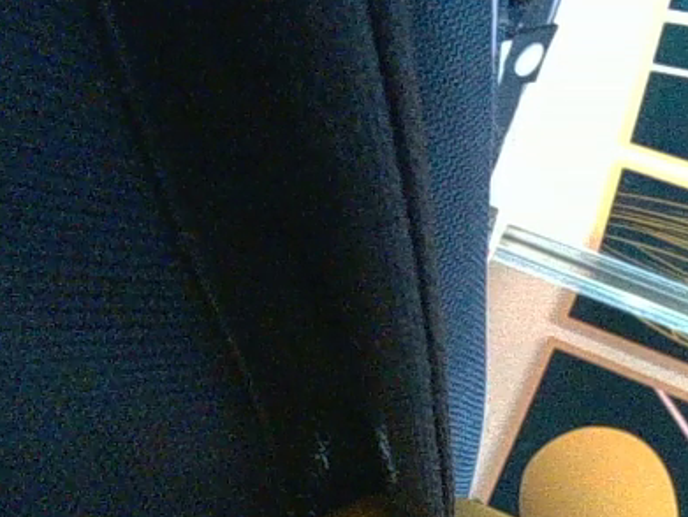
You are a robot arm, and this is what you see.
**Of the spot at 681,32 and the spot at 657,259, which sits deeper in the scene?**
The spot at 657,259.

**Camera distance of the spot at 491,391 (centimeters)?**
Approximately 82.8cm.

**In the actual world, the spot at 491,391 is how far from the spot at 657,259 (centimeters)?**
Approximately 24.7cm.

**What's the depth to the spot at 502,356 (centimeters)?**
Approximately 84.1cm.

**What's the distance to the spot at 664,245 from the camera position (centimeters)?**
Approximately 73.8cm.

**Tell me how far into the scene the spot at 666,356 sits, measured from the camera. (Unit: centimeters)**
Approximately 80.5cm.

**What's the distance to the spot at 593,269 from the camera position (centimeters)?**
Approximately 83.8cm.

